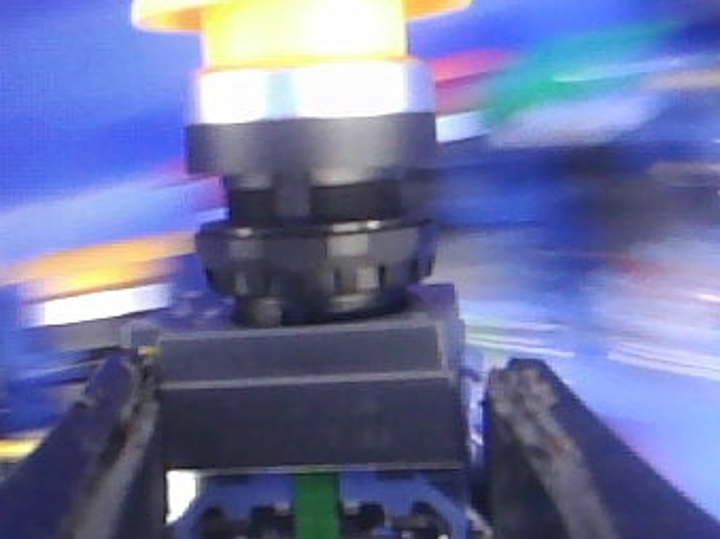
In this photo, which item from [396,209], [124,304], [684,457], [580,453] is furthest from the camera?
[684,457]

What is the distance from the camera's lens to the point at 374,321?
0.365ft

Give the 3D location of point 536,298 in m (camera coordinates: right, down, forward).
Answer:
(0.042, 0.007, 0.249)

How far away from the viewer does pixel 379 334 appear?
10.9 centimetres

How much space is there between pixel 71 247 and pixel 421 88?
169mm

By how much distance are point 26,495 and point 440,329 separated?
0.043m

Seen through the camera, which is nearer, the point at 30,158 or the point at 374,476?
the point at 374,476

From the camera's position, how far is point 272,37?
110 mm

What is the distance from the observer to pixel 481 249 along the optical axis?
0.819 ft

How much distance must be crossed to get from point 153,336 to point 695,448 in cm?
19.2

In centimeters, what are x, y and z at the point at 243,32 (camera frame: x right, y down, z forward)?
(-1.3, -2.6, 11.0)

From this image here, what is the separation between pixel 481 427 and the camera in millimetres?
118

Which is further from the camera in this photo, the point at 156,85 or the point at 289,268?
the point at 156,85

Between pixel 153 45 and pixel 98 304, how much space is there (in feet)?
0.246

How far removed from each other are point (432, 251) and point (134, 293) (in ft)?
0.460

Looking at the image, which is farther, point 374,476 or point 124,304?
point 124,304

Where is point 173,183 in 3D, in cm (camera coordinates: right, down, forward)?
(-4.9, -2.3, 27.2)

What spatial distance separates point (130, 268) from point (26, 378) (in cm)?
3.5

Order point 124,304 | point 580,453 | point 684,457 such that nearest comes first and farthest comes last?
point 580,453 < point 124,304 < point 684,457

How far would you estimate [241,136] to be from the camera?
111 millimetres

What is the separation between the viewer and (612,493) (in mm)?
89

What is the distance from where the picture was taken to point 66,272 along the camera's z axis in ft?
0.808

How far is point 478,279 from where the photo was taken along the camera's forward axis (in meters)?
0.250
